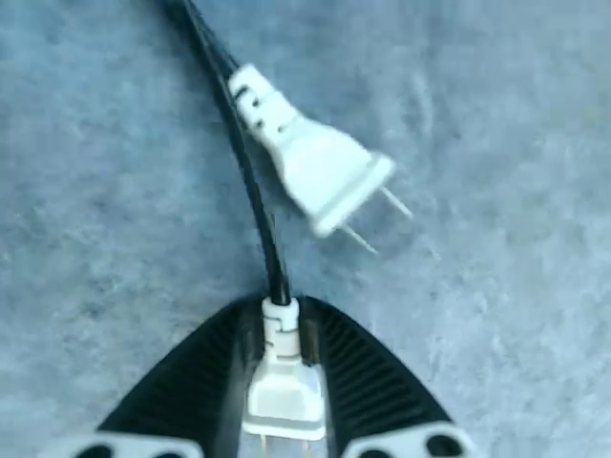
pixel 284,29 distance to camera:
3.7 in
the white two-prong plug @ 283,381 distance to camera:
4.6 in
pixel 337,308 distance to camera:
4.7 in
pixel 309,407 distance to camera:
4.7 in
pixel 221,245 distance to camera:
4.4 in
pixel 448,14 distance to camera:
3.8 in
